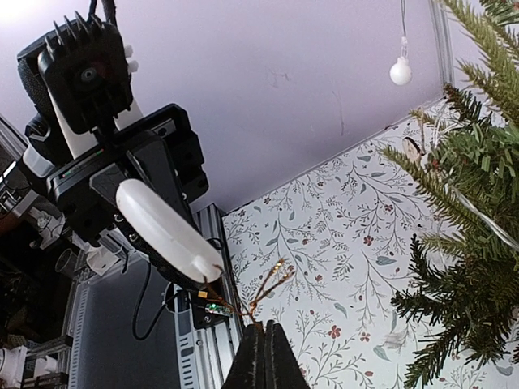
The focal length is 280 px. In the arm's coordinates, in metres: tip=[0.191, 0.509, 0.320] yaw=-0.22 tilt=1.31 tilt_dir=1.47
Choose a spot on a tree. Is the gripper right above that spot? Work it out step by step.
Tree: pixel (474, 243)
Where the gripper would land: (264, 334)
Error right in the picture: about 0.108 m
Error up in the picture: about 0.038 m
Picture right, in the arm's axes = (cos(yaw), sin(yaw)) = (cos(-0.22), sin(-0.22)) = (0.976, -0.218)
Picture up, in the arm's axes = (-sin(yaw), cos(yaw)) = (0.218, 0.976)
Move = error right * picture right + error up * picture up = 0.108 * (0.976, -0.218) + 0.038 * (0.218, 0.976) = (0.114, 0.014) m
New position = tip + move = (0.191, 0.509) + (0.114, 0.014) = (0.305, 0.523) m
Distance to move = sqrt(0.114^2 + 0.014^2) = 0.115 m
Lined up (within 0.02 m)? 0.115 >= 0.02, so no
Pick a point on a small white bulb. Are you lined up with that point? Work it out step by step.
Small white bulb: pixel (401, 73)
Where the gripper would land: (264, 334)
Error right in the picture: about 0.106 m
Error up in the picture: about 0.126 m
Picture right, in the arm's axes = (cos(yaw), sin(yaw)) = (cos(-0.22), sin(-0.22)) = (0.976, -0.218)
Picture up, in the arm's axes = (-sin(yaw), cos(yaw)) = (0.218, 0.976)
Move = error right * picture right + error up * picture up = 0.106 * (0.976, -0.218) + 0.126 * (0.218, 0.976) = (0.131, 0.100) m
New position = tip + move = (0.191, 0.509) + (0.131, 0.100) = (0.322, 0.609) m
Distance to move = sqrt(0.131^2 + 0.100^2) = 0.165 m
Lined up (within 0.02 m)? 0.165 >= 0.02, so no
